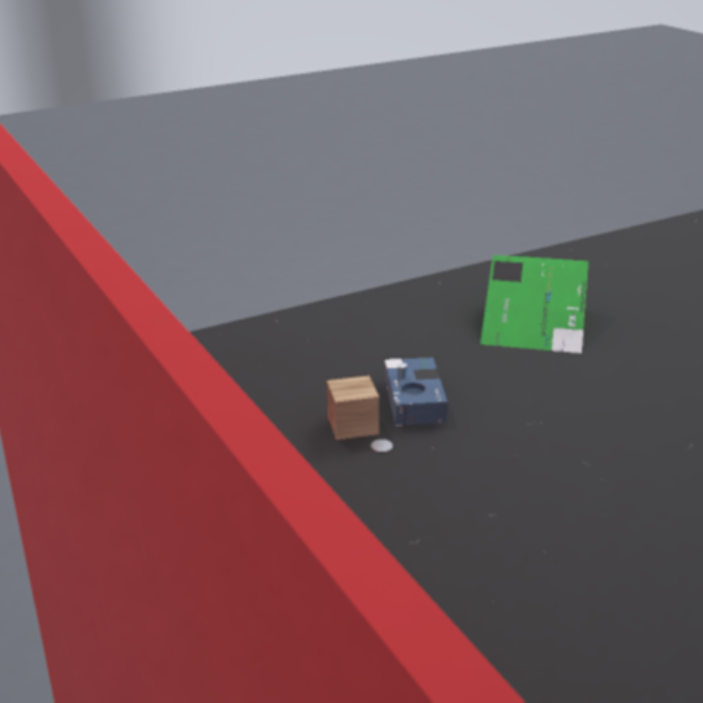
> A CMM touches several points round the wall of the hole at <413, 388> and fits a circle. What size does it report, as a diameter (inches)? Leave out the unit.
0.9
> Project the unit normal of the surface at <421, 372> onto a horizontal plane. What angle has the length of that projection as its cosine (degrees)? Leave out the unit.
90
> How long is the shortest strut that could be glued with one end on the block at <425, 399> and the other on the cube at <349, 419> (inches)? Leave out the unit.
0.7
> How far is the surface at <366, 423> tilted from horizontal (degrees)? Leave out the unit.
90
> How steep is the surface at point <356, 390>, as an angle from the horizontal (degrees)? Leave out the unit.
0
